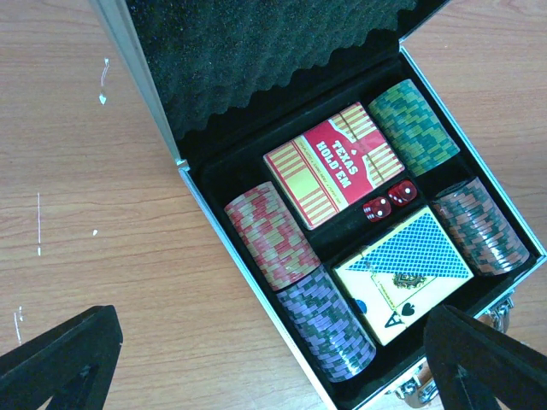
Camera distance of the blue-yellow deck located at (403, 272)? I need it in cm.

I'd estimate 24.6 centimetres.

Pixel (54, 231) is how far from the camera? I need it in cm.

That's 24.6 centimetres.

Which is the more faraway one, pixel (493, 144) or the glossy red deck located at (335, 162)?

Pixel (493, 144) is the more distant one.

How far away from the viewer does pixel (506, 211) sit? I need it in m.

The depth is 0.260 metres.

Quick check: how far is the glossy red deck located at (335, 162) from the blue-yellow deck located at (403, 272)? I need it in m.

It's about 0.096 metres.

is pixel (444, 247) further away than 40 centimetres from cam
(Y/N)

N.

